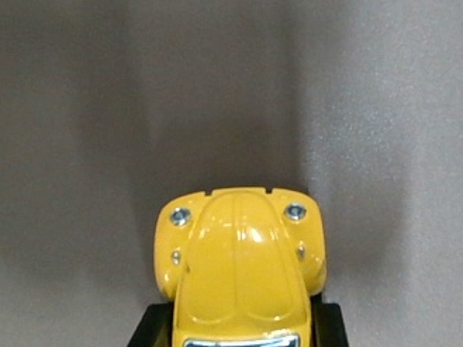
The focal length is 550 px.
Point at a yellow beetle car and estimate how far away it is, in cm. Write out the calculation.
Position in the image: (241, 263)
Opposite edges: (173, 327), (311, 327)
Size in pixels = 311 - 173 = 138 px
Physical size ≈ 3.3 cm
Distance from the camera = focal length · physical size / size in pixels = 550 · 3.3 / 138 = 13.2 cm
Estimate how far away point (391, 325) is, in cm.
17.4
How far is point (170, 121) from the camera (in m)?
0.162
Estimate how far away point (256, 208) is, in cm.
14.1
